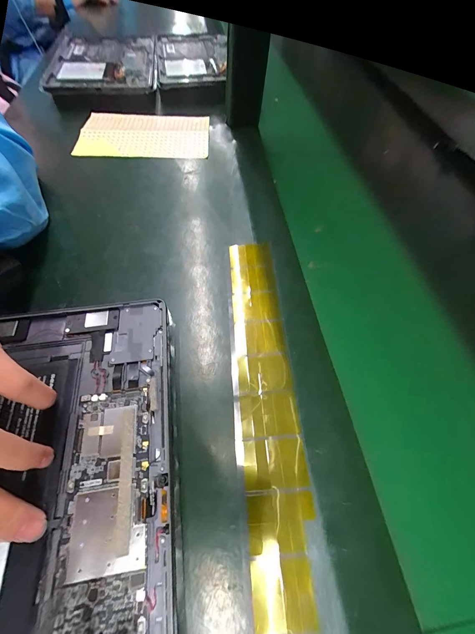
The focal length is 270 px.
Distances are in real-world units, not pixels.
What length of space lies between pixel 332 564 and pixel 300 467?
2.02 inches

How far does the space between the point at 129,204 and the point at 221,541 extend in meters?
0.341

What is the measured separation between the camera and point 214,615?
15.0 centimetres

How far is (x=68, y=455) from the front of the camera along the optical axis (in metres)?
0.167

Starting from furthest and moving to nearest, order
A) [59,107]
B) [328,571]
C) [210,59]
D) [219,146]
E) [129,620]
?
[210,59] → [59,107] → [219,146] → [328,571] → [129,620]

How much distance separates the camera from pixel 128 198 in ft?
1.108

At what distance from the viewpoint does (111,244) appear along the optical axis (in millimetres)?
296

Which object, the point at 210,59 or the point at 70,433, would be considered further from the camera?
the point at 210,59

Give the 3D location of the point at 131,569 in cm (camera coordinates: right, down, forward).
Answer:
(-5.4, 12.9, 14.0)

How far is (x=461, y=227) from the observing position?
0.733 m

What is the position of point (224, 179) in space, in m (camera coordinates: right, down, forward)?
(-0.017, -0.180, 0.360)

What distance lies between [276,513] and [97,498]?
0.107 metres

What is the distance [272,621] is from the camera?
148 millimetres

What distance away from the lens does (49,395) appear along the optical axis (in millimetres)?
161

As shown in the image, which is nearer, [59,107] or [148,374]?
[148,374]

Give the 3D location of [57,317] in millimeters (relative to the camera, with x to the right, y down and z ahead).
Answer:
(-143, 0, 217)

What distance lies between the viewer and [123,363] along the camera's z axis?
0.651ft

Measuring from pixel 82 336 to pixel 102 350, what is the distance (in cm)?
2.0

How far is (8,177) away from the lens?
23.7cm

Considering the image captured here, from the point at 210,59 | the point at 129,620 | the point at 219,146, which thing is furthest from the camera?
the point at 210,59

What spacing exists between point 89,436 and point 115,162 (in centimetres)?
36.7

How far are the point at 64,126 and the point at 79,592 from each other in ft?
1.972
